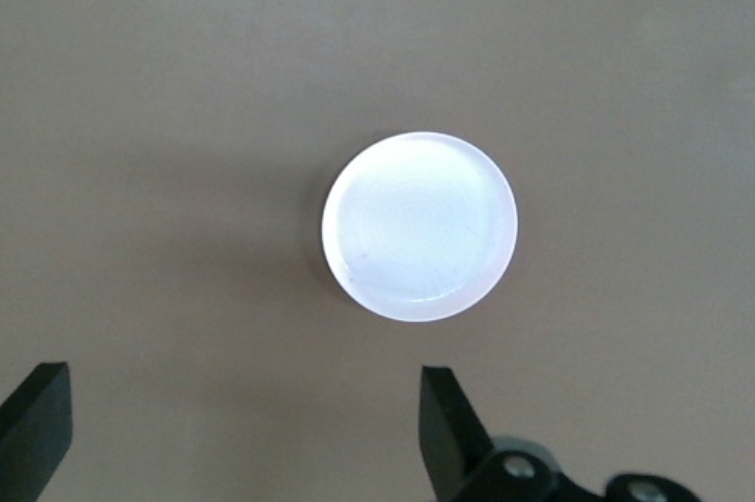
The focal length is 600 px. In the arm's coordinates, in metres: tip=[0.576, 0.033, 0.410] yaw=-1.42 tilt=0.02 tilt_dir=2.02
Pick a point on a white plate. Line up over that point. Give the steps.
White plate: at (418, 227)
Where the gripper would land: (281, 174)
Offset right in the image ≈ 0.132 m
Offset up in the image ≈ -0.051 m
Image right, in the arm's axes = (cos(yaw), sin(yaw)) = (cos(-1.42), sin(-1.42)) = (0.150, -0.989)
Image up, in the arm's axes = (-sin(yaw), cos(yaw)) = (0.989, 0.150)
Move = offset right * image right + offset up * image up = 0.132 * (0.150, -0.989) + (-0.051) * (0.989, 0.150) = (-0.031, -0.138) m
Goal = tip + move = (0.576, 0.033) + (-0.031, -0.138) = (0.545, -0.105) m
Distance to move = sqrt((-0.031)^2 + (-0.138)^2) = 0.141 m
Already lined up (within 0.02 m)? 0.141 >= 0.02, so no
